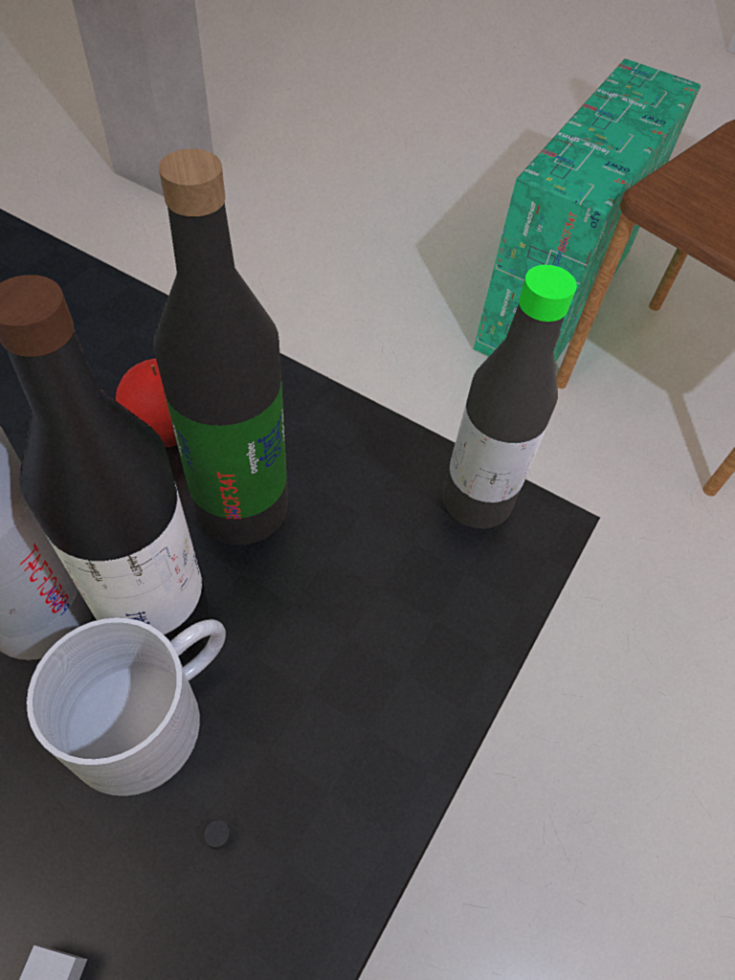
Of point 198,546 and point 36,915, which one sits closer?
point 36,915

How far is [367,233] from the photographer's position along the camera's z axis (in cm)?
186.8

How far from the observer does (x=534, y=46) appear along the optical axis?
2479 millimetres

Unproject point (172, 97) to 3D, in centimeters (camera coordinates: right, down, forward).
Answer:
(-45.7, -92.2, 171.9)

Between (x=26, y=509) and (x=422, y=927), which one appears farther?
(x=422, y=927)

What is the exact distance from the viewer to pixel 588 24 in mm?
2595

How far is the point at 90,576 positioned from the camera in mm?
416

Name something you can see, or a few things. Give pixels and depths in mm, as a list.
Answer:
- mug (121,701): 502 mm

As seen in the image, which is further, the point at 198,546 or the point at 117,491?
the point at 198,546

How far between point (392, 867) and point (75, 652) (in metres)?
0.241

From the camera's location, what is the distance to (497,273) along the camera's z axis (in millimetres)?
1470

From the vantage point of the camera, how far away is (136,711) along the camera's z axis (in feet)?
1.638

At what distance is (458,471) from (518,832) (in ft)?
2.517

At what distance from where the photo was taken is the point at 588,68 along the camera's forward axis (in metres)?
2.417

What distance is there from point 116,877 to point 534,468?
46.38 inches

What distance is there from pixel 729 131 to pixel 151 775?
1.493m

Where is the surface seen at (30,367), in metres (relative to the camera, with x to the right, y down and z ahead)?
(-0.142, -0.051, 0.308)

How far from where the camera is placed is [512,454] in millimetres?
518
